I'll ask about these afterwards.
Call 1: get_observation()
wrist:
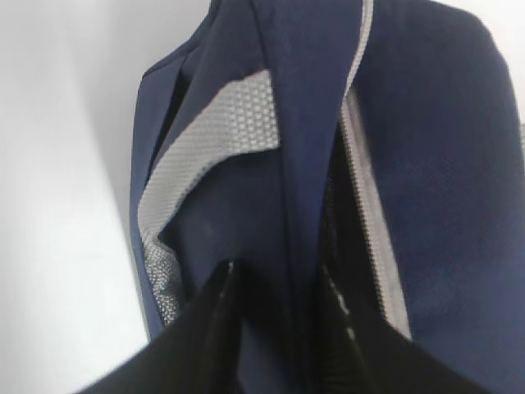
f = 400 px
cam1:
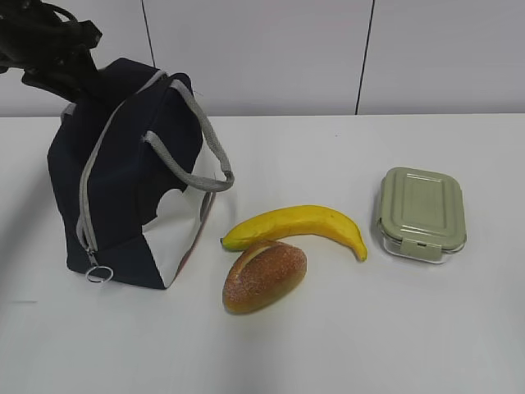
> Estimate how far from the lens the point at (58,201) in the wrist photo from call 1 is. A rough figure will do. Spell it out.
twenty-eight centimetres
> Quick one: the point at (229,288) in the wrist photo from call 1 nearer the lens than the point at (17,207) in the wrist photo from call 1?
yes
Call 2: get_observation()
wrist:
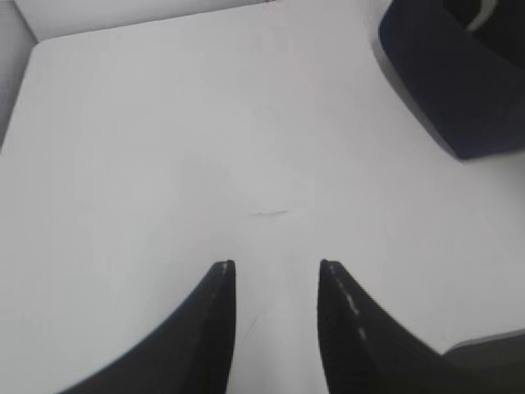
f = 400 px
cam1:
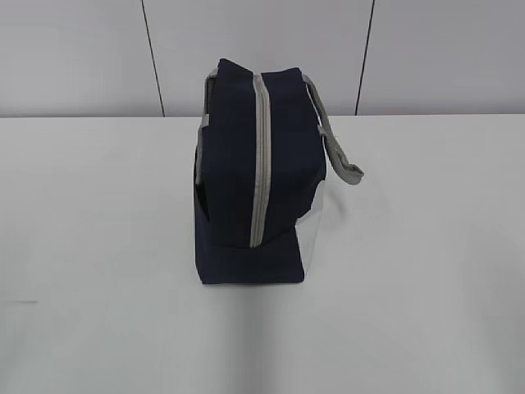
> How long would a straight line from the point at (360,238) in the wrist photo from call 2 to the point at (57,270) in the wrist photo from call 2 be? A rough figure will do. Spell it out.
twenty-eight centimetres
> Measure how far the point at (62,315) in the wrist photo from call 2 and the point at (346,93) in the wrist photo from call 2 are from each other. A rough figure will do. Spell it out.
thirty-six centimetres
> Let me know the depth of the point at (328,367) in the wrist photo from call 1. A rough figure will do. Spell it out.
nine centimetres
